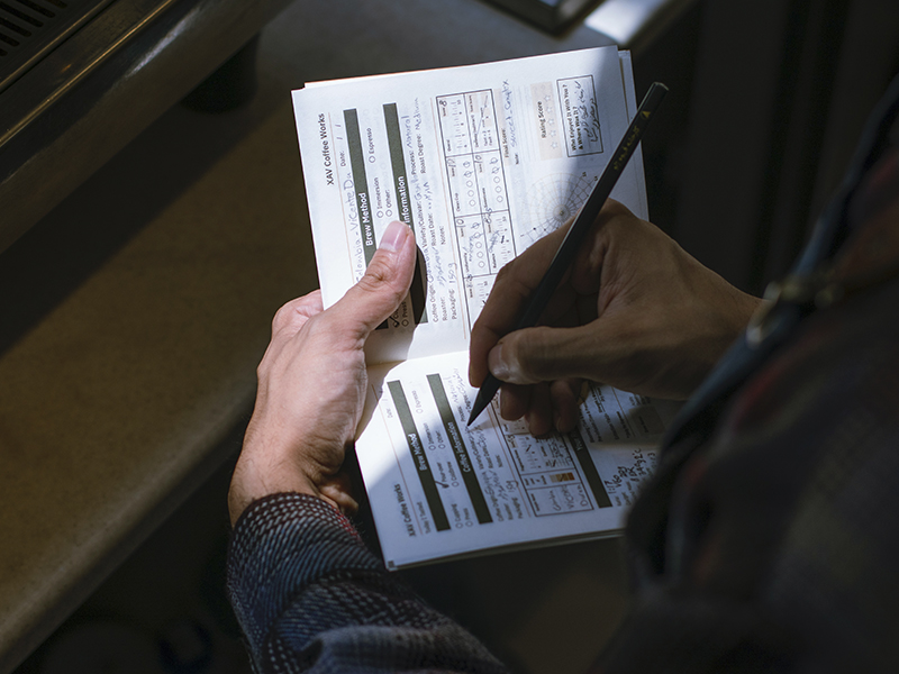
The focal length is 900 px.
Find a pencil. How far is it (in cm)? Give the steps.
Location: (579, 230)
Edges: (471, 422), (660, 82)
Size in the image = √((660 − 471)² + (422 − 82)²) = 389 px
Physical size ≈ 16.8 cm
Depth = focal length × physical size / size in the image = 900 × 16.8 / 389 = 38.9 cm
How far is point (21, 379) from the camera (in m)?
0.44
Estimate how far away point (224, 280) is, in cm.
47.9
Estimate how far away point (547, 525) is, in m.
0.36
